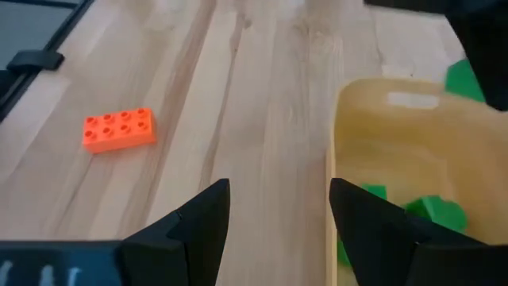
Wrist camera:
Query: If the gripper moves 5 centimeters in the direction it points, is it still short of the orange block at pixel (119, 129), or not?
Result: yes
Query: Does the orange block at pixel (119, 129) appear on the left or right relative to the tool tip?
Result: left
